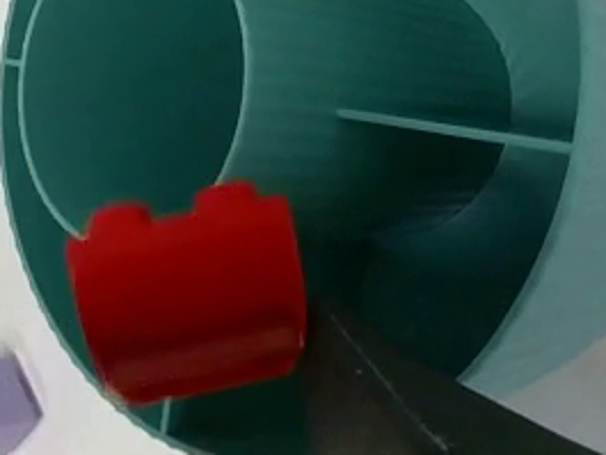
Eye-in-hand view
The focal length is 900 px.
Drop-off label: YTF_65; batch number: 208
(1) Can you measure the central cup at column 122, row 62 to pixel column 449, row 312?
Solution: 0.10 m
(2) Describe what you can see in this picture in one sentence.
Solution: A red toy brick with two visible studs is in front of an open, round teal container that has a smaller cylinder inside it, with a dark gripper finger next to the brick.
(3) What's the range from the camera to the central cup at column 122, row 62?
Solution: 0.19 m
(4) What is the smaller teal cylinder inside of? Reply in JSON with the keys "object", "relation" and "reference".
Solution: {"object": "smaller teal cylinder", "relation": "in", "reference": "larger round teal container"}
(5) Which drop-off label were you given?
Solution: The drop-off label is YTF_65.
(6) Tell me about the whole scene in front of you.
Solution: A round teal container with a cylinder in its middle and thin dividing walls fills most of the view, resting on a pale surface. A red toy brick is in front of its opening, beside a dark gripper finger. Part of a purple object shows at the left edge.
